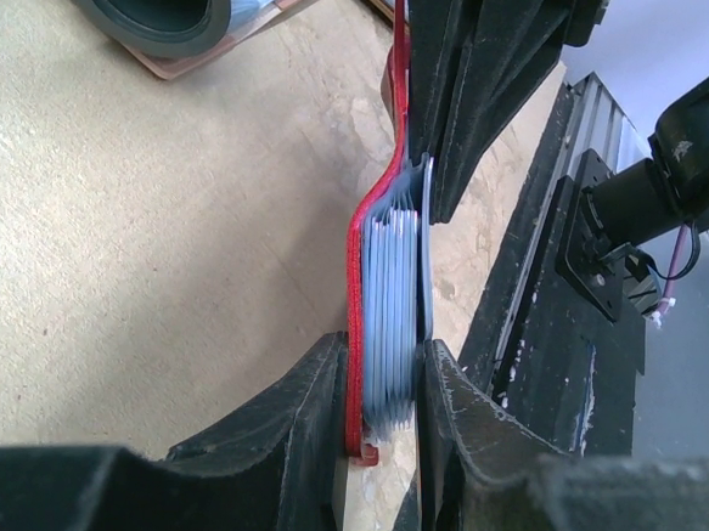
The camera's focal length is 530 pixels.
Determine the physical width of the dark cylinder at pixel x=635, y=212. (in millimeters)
59
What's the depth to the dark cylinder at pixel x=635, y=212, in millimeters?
420
